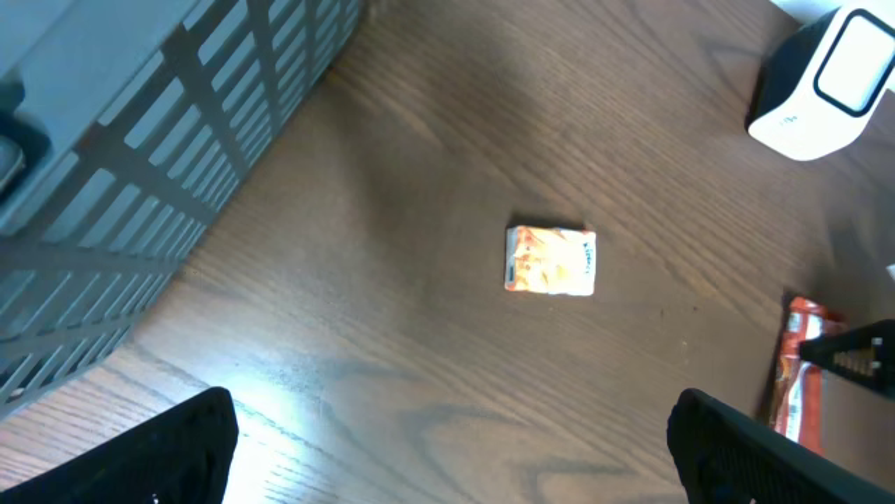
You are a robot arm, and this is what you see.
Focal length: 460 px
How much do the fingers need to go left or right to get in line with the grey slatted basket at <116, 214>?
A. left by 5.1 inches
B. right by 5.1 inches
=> A
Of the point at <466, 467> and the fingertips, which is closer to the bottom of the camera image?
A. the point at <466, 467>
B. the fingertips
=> A
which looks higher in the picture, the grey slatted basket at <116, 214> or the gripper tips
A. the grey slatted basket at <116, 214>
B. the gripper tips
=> A
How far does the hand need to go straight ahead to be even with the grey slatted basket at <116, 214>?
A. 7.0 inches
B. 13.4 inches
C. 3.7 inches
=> C
